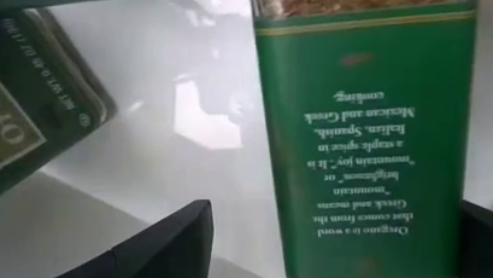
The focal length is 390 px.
pointing at the green label @ (365,73): required horizontal and vertical move
(in centimetres) A rough figure will do. Spell it out. -> Right: zero centimetres, up: four centimetres.
Compute the depth of the green label @ (365,73) in camera coordinates. (in centimetres) A rough figure will do. Spell it out. -> Seven centimetres.
